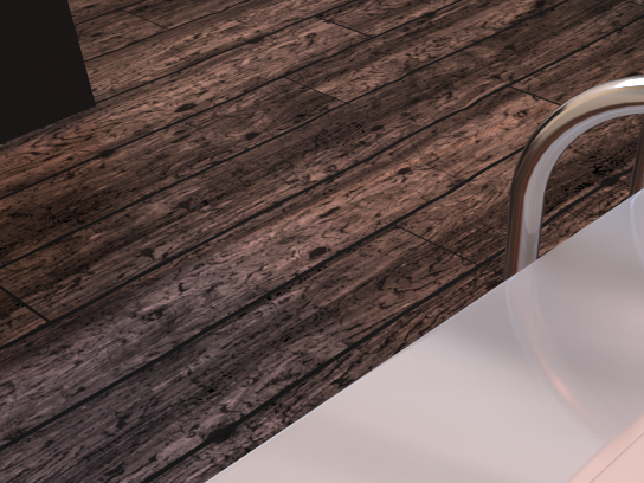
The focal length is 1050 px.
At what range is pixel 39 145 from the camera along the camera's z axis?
2.32 metres

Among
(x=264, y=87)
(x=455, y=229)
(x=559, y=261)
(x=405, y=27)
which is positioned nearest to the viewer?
(x=559, y=261)

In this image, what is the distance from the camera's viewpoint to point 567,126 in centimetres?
63

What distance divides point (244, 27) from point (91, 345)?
128cm

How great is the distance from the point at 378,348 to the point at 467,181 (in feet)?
1.78

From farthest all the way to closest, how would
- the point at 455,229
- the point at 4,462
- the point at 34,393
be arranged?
the point at 455,229, the point at 34,393, the point at 4,462

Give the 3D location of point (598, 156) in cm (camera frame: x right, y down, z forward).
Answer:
(57, -17, 214)

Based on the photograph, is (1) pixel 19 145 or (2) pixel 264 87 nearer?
(1) pixel 19 145

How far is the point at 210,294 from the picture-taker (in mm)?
1832

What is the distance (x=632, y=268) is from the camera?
68 cm

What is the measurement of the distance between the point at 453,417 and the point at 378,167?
63.1 inches

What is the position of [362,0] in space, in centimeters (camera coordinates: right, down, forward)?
(11, -64, 291)

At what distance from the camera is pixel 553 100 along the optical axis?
236 centimetres

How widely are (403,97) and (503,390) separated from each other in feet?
6.13

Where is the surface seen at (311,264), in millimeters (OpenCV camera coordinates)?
(-17, 42, 1886)

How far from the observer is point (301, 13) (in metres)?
2.85

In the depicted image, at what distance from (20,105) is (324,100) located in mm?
651

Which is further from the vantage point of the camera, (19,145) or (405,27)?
(405,27)

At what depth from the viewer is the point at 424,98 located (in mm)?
2404

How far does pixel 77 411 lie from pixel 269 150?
82cm

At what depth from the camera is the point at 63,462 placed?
1.52m

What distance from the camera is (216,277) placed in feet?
6.14

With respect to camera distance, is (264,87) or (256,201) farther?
(264,87)
